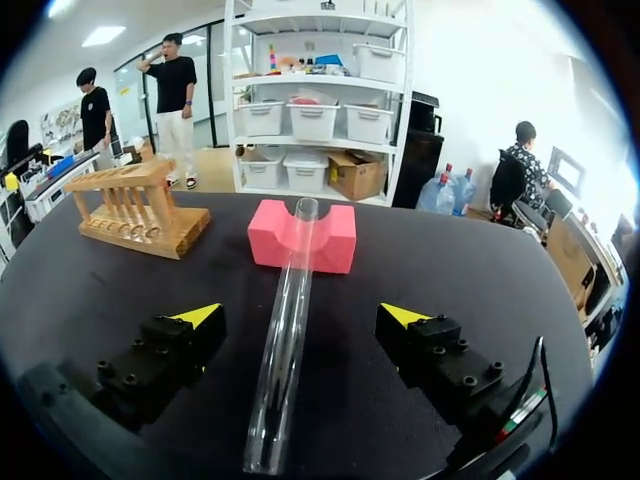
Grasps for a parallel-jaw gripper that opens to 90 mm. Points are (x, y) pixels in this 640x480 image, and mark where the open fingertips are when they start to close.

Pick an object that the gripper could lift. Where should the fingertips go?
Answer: [[247, 251], [356, 254]]

